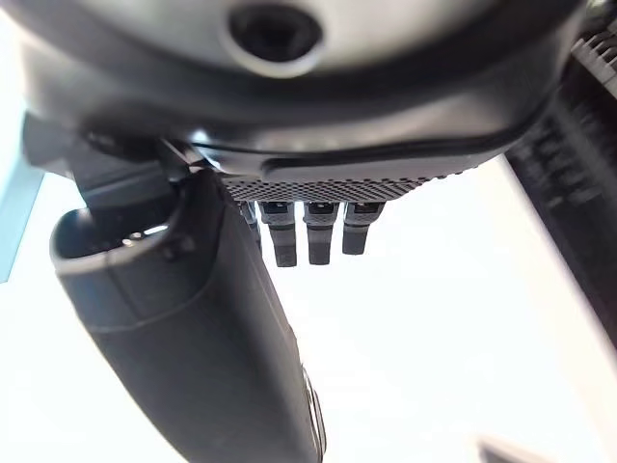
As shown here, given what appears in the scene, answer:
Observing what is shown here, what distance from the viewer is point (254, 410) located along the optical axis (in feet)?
0.214

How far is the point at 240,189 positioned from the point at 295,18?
0.188 feet

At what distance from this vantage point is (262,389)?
65 millimetres

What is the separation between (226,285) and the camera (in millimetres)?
56

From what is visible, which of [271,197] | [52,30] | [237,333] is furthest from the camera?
[271,197]

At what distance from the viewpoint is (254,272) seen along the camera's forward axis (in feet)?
0.213

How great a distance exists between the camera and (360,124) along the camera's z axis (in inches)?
2.02

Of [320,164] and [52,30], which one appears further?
[320,164]

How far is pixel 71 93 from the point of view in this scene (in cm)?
4.3

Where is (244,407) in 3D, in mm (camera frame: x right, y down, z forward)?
(-14, 36, 64)

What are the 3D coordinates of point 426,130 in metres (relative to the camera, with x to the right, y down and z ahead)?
(0.022, -0.021, 0.055)

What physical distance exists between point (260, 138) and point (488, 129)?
0.045m

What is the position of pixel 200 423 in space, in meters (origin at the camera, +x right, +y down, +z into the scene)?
(-0.022, 0.038, 0.062)

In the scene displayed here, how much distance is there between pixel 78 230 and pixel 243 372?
0.041m

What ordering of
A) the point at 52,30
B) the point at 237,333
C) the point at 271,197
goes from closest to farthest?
the point at 52,30 → the point at 237,333 → the point at 271,197

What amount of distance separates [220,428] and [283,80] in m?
0.069

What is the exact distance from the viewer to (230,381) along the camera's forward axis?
6.1 centimetres

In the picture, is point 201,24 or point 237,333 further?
point 237,333

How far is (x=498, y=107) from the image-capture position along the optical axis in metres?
0.054

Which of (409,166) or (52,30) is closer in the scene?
(52,30)

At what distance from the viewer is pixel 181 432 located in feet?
0.202

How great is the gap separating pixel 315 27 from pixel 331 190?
5.3cm

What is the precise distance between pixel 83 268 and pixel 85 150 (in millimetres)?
20
